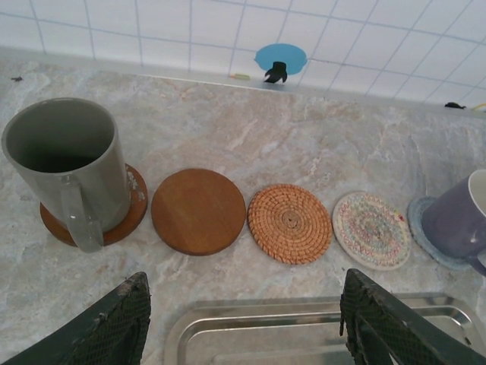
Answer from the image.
If the robot turns its camera a little to the left, does the brown coaster near column 130, row 220 move toward the middle of the view?
Yes
Would the brown coaster near column 130, row 220 mostly fit inside a crop of the image's right half?
No
Suppose the grey cup moved straight down the image without any sideways drift. Would it end up in the right half of the frame?
No
Turned upside down by a half turn, would the image show the grey cup in its right half?
Yes
